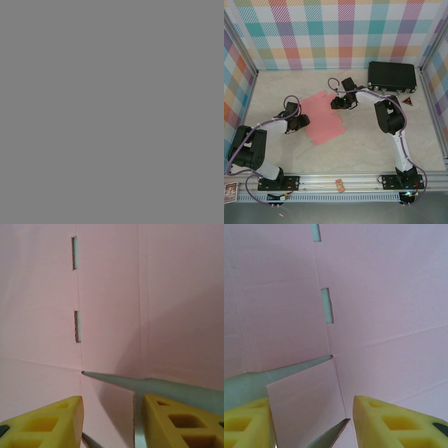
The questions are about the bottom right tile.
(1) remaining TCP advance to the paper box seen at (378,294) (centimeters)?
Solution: 4.8
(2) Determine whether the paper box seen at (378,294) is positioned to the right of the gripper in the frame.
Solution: yes
